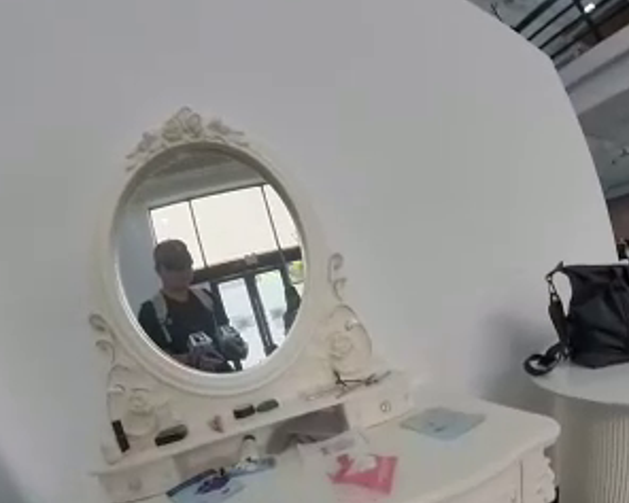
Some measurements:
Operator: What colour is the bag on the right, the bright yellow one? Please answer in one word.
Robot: Black
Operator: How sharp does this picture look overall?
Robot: It looks rather soft and slightly blurry, with little fine detail.
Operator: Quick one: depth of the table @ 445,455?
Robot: 42 centimeters
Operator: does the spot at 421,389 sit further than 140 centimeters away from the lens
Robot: no
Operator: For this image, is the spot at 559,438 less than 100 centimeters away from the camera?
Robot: yes
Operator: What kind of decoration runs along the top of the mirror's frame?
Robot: Carved floral scrollwork
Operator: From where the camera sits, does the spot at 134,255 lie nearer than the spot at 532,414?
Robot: no
